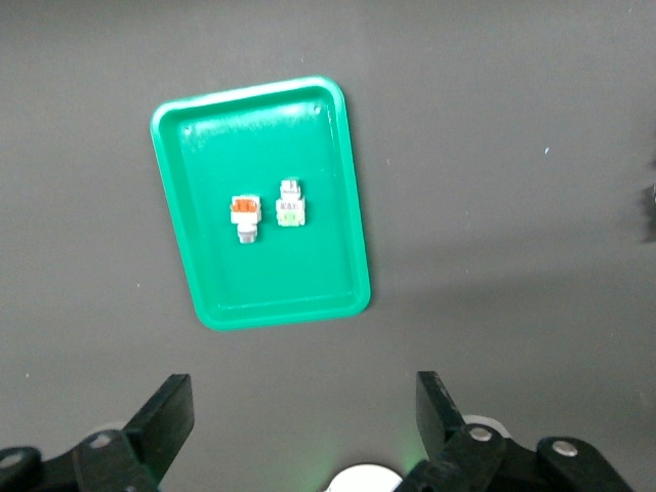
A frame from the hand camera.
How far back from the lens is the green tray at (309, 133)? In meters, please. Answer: Roughly 0.55 m.
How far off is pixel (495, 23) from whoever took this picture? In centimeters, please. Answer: Around 50 cm.
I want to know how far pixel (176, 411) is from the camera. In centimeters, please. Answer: It's about 14 cm away.
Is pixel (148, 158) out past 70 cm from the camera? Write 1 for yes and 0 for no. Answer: 0
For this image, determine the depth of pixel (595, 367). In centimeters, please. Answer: Maybe 61 cm.
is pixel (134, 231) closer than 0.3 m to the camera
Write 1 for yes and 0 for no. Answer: 0
